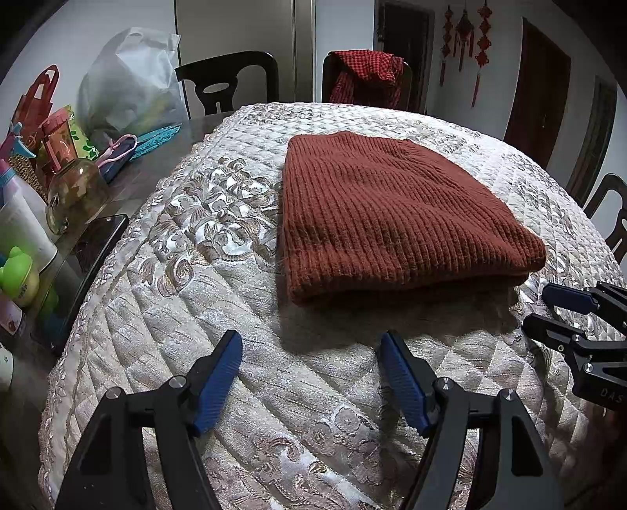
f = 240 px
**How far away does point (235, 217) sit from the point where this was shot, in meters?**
About 0.193 meters.

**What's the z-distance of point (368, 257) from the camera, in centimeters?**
About 11.4 centimeters.

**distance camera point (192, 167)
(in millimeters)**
About 266 millimeters.

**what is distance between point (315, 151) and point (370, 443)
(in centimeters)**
About 21.8 centimeters.

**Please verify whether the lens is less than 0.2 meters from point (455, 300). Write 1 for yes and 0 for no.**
1

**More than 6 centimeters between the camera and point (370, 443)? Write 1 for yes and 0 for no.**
1

